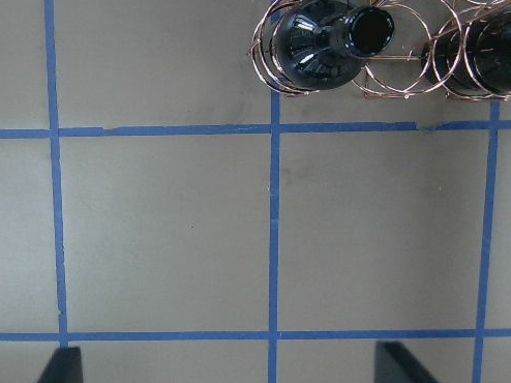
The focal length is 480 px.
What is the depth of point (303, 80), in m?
0.371
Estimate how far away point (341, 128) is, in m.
0.529
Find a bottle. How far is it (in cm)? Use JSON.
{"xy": [326, 37], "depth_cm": 32.9}
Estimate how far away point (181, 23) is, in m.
0.519
